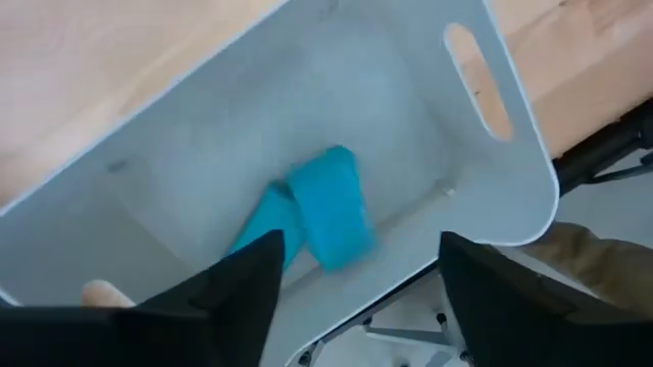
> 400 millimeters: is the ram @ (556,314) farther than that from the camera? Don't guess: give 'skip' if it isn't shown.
skip
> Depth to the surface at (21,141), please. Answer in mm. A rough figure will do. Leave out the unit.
174
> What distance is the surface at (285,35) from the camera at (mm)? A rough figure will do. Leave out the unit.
179
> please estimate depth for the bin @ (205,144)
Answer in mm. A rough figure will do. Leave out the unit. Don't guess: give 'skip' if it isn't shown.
190
